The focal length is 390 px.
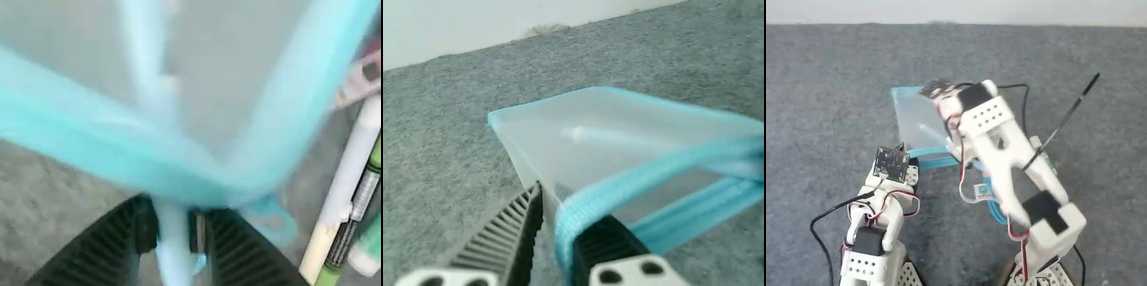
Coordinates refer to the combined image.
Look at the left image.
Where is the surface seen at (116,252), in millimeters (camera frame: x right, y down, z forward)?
(-19, 28, 101)

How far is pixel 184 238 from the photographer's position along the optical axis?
0.13 meters

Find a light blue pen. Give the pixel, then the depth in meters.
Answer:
(174, 265), 0.135 meters

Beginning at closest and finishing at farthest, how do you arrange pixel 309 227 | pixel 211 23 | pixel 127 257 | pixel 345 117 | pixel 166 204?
pixel 127 257 < pixel 166 204 < pixel 211 23 < pixel 345 117 < pixel 309 227

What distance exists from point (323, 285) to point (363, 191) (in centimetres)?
6.8

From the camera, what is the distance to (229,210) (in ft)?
0.40

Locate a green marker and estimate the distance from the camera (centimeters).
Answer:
(366,201), 21.6 centimeters

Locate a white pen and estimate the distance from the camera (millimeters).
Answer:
(348, 191), 212 millimeters

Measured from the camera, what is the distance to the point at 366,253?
8.85 inches

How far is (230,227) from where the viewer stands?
0.11m

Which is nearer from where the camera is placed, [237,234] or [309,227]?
[237,234]

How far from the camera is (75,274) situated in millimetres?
92

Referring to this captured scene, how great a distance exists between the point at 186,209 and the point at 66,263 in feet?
0.14

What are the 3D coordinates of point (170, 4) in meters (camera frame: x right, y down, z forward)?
(-0.008, -0.058, 0.165)

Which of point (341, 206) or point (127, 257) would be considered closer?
point (127, 257)

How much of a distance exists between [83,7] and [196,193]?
9.6cm

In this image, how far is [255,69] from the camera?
0.17m

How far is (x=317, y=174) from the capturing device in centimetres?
21.6

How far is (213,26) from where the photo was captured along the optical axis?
0.17m

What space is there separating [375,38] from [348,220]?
102mm
